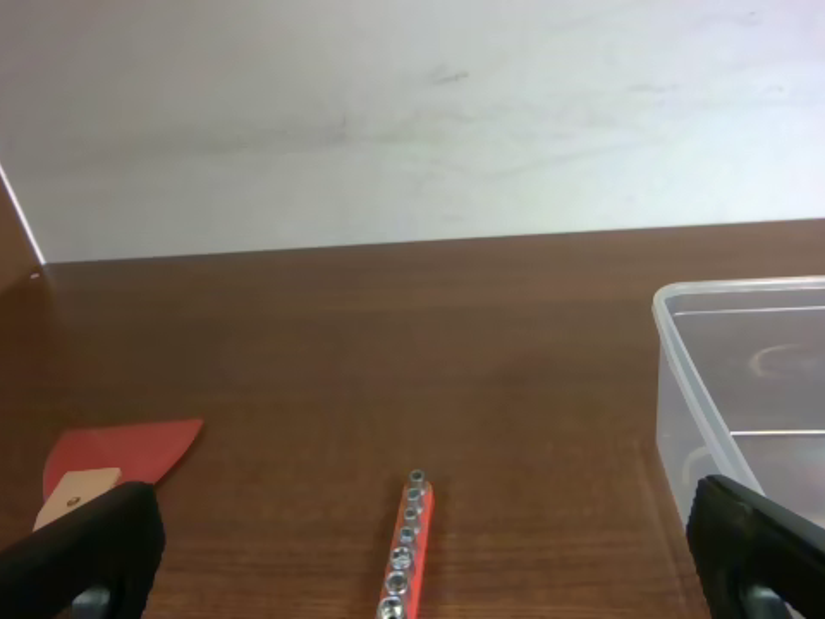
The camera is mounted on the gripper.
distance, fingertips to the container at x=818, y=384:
31.5 cm
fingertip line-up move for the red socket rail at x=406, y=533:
1.1 cm left, then 14.6 cm down
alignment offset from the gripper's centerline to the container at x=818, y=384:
22.3 cm right, then 10.4 cm down
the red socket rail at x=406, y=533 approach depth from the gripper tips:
12.7 cm
